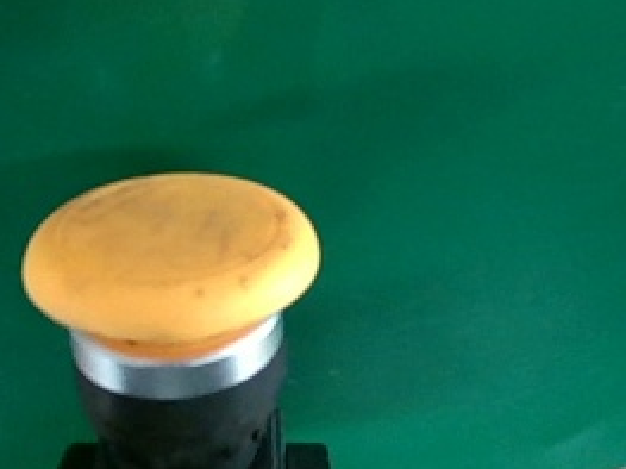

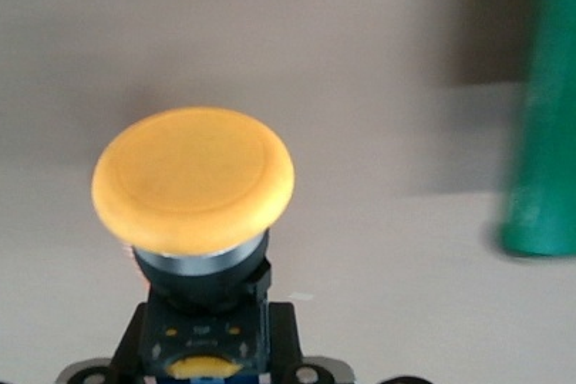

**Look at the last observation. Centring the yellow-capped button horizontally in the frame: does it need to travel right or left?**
right

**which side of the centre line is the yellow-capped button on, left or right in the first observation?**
left

